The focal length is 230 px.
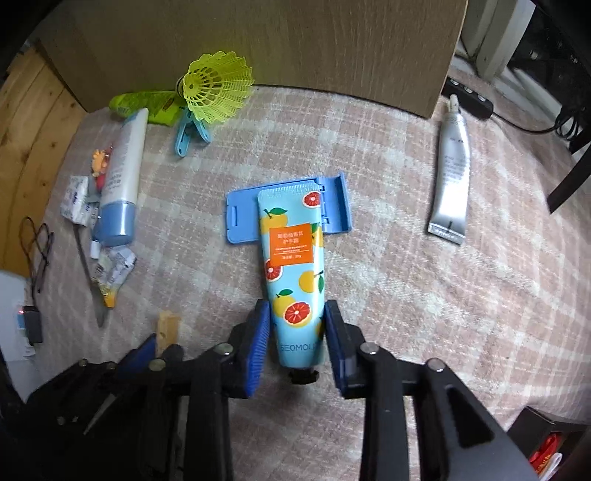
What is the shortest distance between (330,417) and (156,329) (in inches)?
5.72

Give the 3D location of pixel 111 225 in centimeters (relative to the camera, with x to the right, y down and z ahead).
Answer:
(-15.0, -1.5, 13.9)

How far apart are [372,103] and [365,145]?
0.04 metres

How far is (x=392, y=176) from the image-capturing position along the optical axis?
0.14m

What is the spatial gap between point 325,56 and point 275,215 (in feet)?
0.39

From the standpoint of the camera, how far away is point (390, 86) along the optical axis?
125 mm

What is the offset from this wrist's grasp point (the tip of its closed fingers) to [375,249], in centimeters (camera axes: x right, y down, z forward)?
(4.7, -3.3, 0.3)

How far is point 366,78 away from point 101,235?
243 millimetres

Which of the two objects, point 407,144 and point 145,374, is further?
point 407,144

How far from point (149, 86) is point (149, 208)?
15.1 centimetres

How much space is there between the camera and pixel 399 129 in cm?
14.2

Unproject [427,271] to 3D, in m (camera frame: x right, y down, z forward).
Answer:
(0.082, 0.017, 0.125)

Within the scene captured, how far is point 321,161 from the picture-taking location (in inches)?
5.80

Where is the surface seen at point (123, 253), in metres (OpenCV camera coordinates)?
(-0.147, 0.008, 0.152)

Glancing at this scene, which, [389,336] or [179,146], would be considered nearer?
[389,336]

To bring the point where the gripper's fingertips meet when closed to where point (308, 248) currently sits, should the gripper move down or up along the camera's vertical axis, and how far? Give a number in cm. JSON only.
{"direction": "up", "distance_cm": 3.4}

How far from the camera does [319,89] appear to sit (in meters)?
0.16

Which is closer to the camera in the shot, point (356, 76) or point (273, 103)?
point (356, 76)

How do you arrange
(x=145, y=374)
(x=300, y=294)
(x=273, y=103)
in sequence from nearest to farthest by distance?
1. (x=145, y=374)
2. (x=300, y=294)
3. (x=273, y=103)

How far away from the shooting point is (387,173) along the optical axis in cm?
13.9

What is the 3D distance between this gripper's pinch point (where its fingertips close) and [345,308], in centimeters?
2.8

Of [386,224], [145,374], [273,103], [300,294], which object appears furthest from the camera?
[273,103]

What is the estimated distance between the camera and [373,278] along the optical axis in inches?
5.12

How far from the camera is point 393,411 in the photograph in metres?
0.05

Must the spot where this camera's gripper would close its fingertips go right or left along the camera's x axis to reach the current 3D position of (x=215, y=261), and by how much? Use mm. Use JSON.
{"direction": "left", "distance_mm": 56}

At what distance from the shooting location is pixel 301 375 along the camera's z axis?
0.11 m

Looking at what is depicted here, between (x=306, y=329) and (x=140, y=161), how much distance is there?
0.621 ft
